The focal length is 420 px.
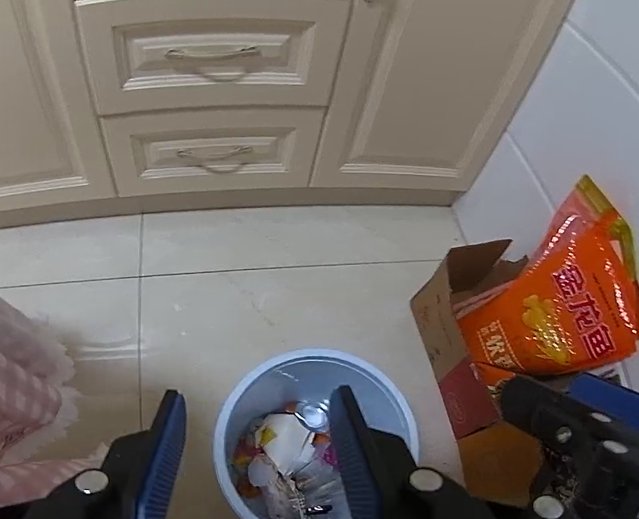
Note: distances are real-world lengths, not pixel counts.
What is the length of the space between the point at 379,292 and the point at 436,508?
2.814 ft

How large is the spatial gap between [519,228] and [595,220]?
0.851 ft

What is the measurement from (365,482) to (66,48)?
0.685 m

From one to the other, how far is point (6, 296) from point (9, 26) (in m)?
0.569

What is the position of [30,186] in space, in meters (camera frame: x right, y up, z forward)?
(-0.582, 0.165, 0.714)

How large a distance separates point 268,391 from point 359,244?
49.7cm

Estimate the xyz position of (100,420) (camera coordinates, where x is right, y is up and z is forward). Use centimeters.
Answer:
(-38.8, -28.8, 64.8)

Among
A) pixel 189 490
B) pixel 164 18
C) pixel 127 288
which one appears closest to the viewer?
pixel 164 18

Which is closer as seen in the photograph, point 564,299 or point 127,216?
point 564,299

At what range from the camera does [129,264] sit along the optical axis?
0.828 m

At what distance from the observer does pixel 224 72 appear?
633 mm

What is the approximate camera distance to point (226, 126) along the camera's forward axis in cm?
73.0

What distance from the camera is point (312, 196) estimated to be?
965 mm

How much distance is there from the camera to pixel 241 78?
649 millimetres

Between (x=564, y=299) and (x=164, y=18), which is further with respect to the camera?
(x=564, y=299)

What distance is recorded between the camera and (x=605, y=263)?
588mm

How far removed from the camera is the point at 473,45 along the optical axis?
665mm

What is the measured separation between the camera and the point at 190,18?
53.2cm

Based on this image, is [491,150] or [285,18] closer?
[285,18]

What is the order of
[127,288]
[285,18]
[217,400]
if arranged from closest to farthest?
1. [285,18]
2. [217,400]
3. [127,288]

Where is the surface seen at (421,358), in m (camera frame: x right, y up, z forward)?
(0.218, -0.202, 0.855)

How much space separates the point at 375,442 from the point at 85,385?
2.472 feet

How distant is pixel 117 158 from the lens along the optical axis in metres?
0.729
